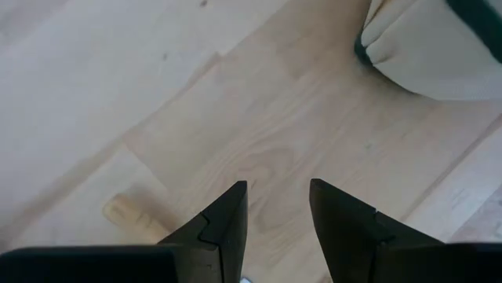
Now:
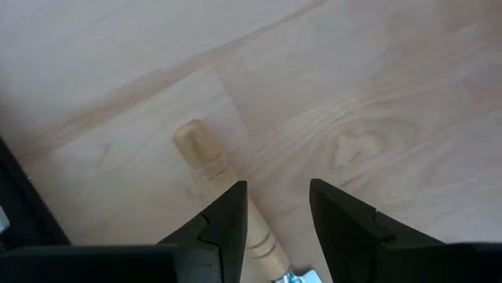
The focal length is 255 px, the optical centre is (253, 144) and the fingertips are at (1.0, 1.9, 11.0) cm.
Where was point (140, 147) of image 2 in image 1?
[79, 226]
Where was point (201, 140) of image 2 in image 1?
[123, 209]
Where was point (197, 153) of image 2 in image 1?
[124, 219]
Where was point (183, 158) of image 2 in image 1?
[116, 225]
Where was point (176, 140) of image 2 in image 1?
[105, 214]
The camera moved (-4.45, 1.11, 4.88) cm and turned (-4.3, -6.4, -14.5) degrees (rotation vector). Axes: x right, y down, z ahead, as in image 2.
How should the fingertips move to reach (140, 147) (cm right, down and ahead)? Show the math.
In image 1: (79, 226)
Lens distortion: small
Without the rotation = (79, 226) rotated by (4.3, 6.4, 14.5) degrees = (109, 162)
Parallax in x = 109 - 140 = -31 px
Pixels from centre = 109 - 253 = -144 px
Depth = (focal length × move right - pixels from centre × move ahead) / parallax = (255 × (-4.45) - (-144) × 4.88) / (-31) = (-1134.75 - (-702.72)) / (-31) = -432.03 / (-31) = 13.9 cm
Right of the camera = (x - centre x) × depth / focal length = (140 - 253) × 13.9 / 255 = -6.2 cm
Down from the camera = (y - centre y) × depth / focal length = (147 - 144) × 13.9 / 255 = 0.2 cm
From the fingertips = (right, down, depth) - fingertips = (-6.2, 0.2, 13.9) - (1.0, 1.9, 11.0) = (-7.2, -1.7, 2.9) cm
If I closed now, would that point be between the fingertips? no
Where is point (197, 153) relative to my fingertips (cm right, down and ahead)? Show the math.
In image 1: (124, 219)
Lens distortion: small
Without the rotation = (124, 219) rotated by (4.3, 6.4, 14.5) degrees = (148, 167)
Parallax in x = 148 - 197 = -49 px
Pixels from centre = 148 - 253 = -105 px
Depth = (focal length × move right - pixels from centre × move ahead) / parallax = (255 × (-4.45) - (-105) × 4.88) / (-49) = (-1134.75 - (-512.4)) / (-49) = -622.35 / (-49) = 12.7 cm
Right of the camera = (x - centre x) × depth / focal length = (197 - 253) × 12.7 / 255 = -2.8 cm
Down from the camera = (y - centre y) × depth / focal length = (153 - 144) × 12.7 / 255 = 0.4 cm
From the fingertips = (right, down, depth) - fingertips = (-2.8, 0.4, 12.7) - (1.0, 1.9, 11.0) = (-3.8, -1.5, 1.7) cm
If I closed now, would that point be between the fingertips? no
